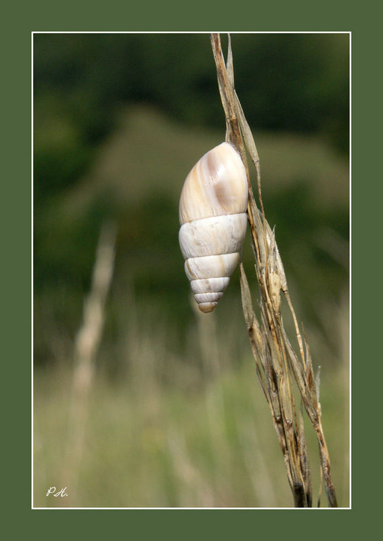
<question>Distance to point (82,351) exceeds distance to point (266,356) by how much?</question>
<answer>It's 34 millimeters deeper.</answer>
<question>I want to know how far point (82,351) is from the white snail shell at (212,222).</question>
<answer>My estimate is 43 millimeters.</answer>
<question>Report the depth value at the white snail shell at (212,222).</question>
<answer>Around 97 millimeters.</answer>
